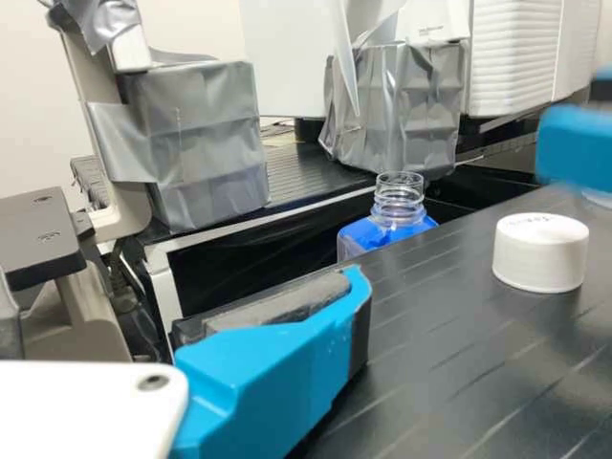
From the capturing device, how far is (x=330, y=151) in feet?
1.54

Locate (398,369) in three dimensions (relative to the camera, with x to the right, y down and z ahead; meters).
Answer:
(0.034, 0.051, 0.154)

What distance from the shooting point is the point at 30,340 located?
261mm

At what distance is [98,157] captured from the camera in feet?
0.95

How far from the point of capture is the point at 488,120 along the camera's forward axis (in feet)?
1.48

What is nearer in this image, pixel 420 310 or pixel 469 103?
pixel 420 310

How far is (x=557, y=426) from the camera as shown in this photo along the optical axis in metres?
0.13

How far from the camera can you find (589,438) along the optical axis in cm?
12.1

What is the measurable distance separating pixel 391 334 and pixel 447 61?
28.4 cm

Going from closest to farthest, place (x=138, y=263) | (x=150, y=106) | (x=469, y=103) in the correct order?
(x=150, y=106) < (x=138, y=263) < (x=469, y=103)

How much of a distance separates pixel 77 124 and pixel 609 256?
1.01 meters

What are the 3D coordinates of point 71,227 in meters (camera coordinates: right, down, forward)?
(-0.149, -0.002, 0.267)

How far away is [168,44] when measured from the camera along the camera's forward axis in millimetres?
1023

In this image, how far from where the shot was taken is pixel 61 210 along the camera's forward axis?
30.2 cm

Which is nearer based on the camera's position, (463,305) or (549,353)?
(549,353)

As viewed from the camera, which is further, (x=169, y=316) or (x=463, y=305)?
(x=169, y=316)

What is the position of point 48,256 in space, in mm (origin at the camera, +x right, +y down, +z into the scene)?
(-138, 14, 226)

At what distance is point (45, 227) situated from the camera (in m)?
0.27

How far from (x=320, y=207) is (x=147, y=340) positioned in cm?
21.3

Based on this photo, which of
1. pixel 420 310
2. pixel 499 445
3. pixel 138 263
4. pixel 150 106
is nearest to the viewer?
pixel 499 445

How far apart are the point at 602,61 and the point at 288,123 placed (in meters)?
0.52

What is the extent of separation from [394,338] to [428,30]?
12.31 inches

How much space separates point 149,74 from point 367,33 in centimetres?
24.8
